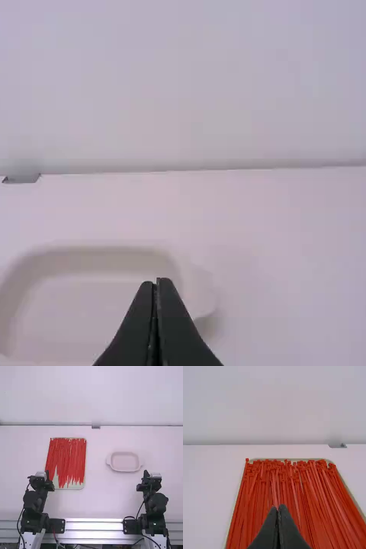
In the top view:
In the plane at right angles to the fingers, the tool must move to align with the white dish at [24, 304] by one hundred forty-two millimetres to the left and one hundred eighty-two millimetres down.
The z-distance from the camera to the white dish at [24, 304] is three hundred twenty-one millimetres.
